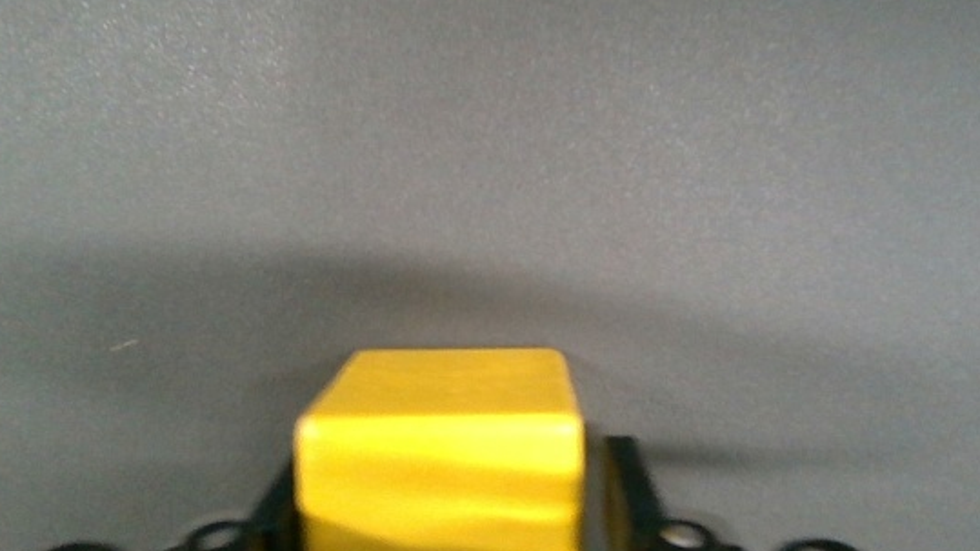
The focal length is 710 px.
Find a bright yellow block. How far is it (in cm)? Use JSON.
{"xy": [444, 490], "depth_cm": 12.2}
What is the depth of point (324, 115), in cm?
16.7
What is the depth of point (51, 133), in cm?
16.6
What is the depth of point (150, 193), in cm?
16.7
